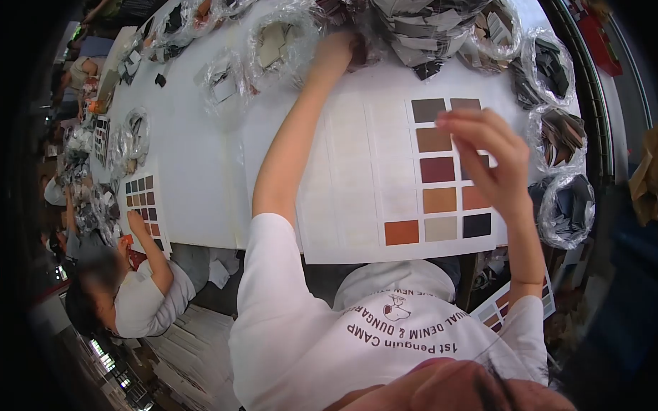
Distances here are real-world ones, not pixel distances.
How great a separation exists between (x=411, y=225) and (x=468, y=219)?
0.12m

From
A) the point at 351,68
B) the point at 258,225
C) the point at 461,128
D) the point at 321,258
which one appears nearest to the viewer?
the point at 461,128

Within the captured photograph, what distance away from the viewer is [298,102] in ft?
1.05

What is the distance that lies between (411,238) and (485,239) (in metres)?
0.17

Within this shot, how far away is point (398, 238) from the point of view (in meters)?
0.42

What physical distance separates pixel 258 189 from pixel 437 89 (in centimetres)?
38.1

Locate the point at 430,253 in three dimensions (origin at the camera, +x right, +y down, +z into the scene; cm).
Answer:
(21.1, 10.1, 41.3)

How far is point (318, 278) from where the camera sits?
1524 mm

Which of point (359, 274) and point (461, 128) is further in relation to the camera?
point (359, 274)

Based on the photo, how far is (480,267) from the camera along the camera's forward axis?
0.73 m

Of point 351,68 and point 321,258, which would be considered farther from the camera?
point 321,258

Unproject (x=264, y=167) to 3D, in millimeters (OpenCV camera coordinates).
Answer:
(-94, -55, 307)

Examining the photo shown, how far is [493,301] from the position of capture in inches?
22.87

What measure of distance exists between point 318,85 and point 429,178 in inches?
10.48

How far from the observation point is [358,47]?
0.35m

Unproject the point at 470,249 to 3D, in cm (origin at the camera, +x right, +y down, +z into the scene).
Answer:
(29.8, 9.4, 38.8)

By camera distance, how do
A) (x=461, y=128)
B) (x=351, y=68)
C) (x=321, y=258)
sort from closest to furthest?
1. (x=461, y=128)
2. (x=351, y=68)
3. (x=321, y=258)

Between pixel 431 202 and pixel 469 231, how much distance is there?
10.5 centimetres

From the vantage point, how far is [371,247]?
1.441 feet

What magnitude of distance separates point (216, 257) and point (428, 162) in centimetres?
99.9

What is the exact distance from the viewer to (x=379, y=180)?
1.357 ft

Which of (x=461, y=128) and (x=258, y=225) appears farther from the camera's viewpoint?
(x=258, y=225)

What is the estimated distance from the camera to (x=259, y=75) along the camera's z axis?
382 mm
